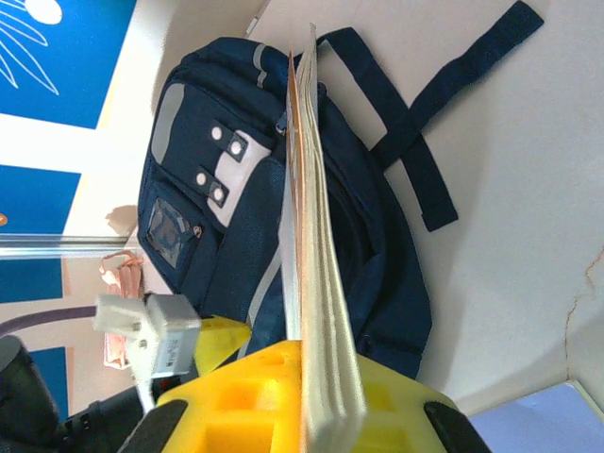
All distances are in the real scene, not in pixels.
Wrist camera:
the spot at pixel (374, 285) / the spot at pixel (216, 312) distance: 8.0 inches
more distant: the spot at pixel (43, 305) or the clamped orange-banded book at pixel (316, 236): The spot at pixel (43, 305)
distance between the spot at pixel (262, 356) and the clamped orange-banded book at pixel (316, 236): 1.2 inches
